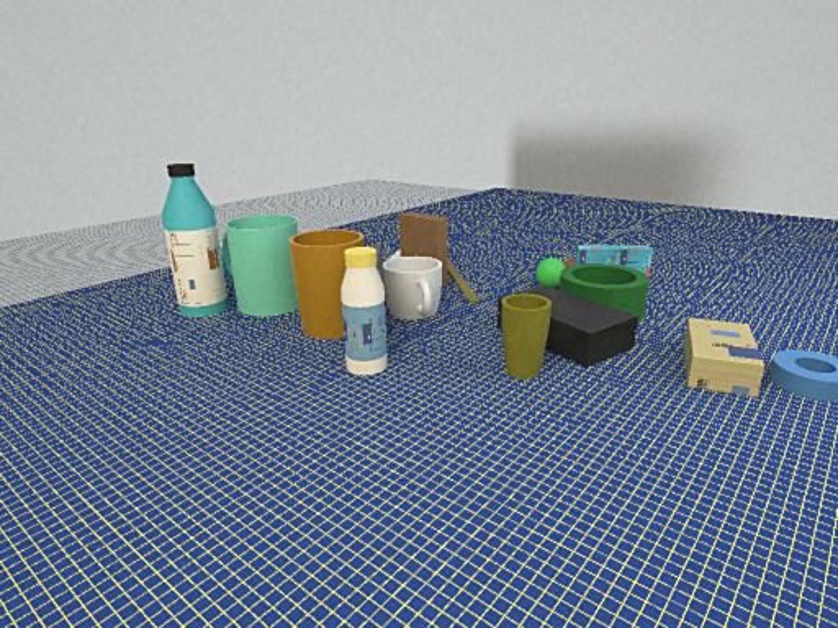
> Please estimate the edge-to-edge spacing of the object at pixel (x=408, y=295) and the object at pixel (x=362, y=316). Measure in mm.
85 mm
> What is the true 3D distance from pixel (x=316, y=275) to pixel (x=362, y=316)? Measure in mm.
104 mm
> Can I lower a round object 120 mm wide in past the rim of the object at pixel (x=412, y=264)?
no
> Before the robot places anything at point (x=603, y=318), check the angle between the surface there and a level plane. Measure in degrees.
1 deg
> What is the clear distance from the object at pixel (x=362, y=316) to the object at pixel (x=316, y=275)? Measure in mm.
53 mm
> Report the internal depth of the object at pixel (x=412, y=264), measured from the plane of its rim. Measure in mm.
60 mm
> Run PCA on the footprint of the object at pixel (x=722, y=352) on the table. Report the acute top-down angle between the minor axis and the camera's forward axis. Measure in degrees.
68 deg
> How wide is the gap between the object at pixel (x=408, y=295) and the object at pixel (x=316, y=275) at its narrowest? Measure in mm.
30 mm
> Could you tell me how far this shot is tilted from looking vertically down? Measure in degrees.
69 deg
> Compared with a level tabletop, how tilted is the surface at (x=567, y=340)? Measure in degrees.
90 deg
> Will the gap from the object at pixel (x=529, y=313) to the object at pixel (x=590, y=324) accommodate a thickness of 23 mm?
yes
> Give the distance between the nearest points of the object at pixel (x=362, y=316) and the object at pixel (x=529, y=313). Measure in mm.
113 mm
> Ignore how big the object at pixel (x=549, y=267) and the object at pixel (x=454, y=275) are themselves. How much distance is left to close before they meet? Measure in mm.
93 mm
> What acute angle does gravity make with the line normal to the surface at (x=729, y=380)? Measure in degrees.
90 deg
